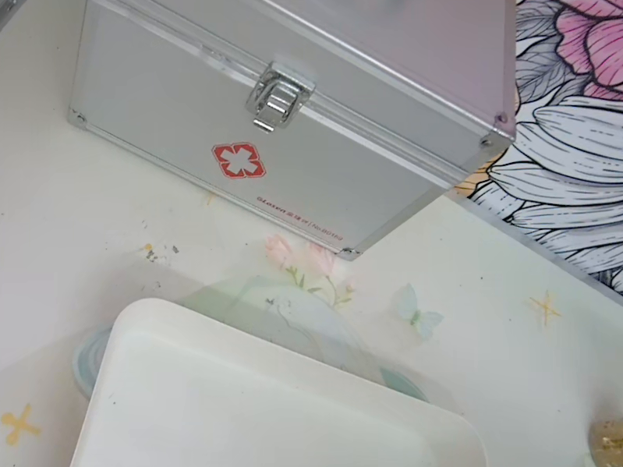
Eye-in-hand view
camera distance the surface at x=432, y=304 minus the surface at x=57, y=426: 7.5 inches.
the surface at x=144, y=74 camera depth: 12.7 inches.
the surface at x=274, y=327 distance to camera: 15.1 inches.
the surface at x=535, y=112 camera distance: 19.7 inches.
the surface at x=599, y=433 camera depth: 19.2 inches.
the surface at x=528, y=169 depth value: 21.3 inches.
